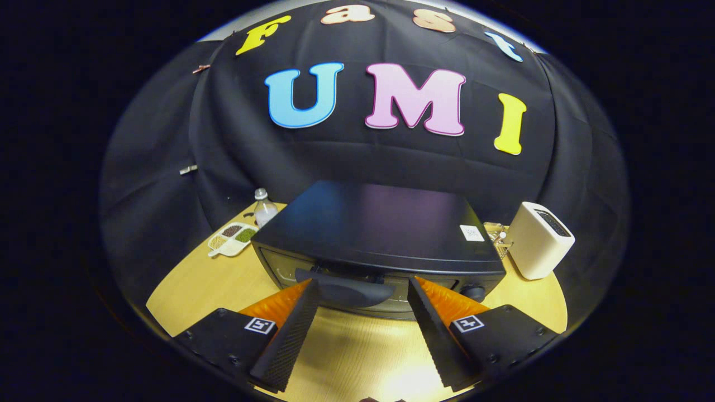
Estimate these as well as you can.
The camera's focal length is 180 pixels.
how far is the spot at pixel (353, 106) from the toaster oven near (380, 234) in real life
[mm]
Roughly 552 millimetres.

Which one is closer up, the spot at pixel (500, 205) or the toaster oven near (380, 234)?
The toaster oven near (380, 234).

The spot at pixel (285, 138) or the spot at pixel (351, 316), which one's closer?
The spot at pixel (351, 316).

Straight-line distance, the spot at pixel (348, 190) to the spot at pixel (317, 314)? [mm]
Roughly 270 millimetres.

